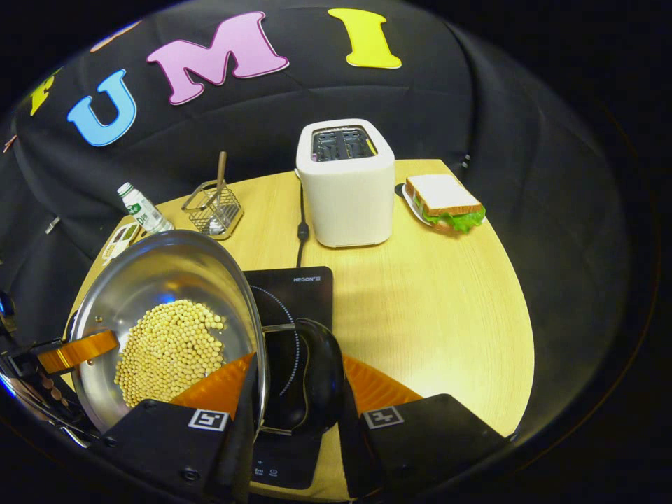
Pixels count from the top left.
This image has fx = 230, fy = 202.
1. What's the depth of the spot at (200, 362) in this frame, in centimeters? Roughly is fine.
15 centimeters
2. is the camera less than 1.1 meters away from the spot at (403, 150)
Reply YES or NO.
YES
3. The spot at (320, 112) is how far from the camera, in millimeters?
535 millimeters
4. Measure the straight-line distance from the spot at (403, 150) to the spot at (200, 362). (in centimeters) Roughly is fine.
79 centimeters
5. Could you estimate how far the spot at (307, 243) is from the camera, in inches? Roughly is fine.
15 inches
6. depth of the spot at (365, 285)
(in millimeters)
313 millimeters
